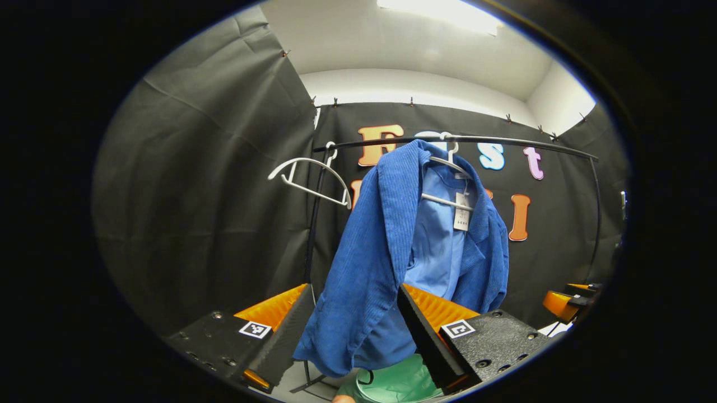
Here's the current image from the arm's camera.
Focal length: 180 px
Which of point <220, 255> or point <483, 290> is the shorter distance from the camera? point <483, 290>
For this image, determine the depth of point <428, 184>. (in m) Number only. 0.339
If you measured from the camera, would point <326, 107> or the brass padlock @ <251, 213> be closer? No brass padlock in this image
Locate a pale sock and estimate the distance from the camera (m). Not visible
